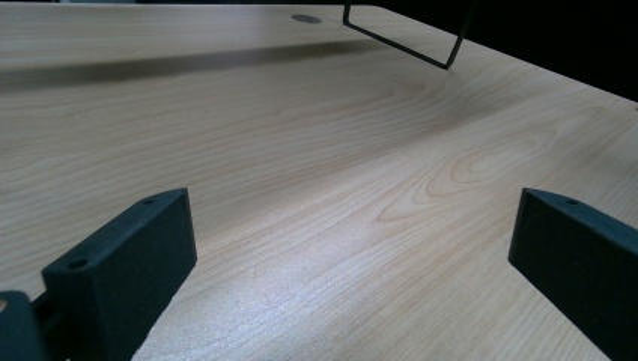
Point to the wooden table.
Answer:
[301,151]

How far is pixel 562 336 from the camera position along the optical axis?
121 millimetres
